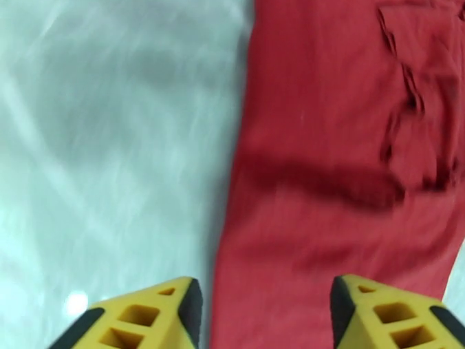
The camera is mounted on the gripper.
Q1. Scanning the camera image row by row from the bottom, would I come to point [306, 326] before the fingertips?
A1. yes

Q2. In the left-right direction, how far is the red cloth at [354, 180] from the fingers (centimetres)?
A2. right by 5.5cm

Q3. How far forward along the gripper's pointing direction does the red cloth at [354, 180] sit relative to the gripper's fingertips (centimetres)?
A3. 9.5cm

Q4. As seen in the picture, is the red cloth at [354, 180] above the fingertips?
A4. yes

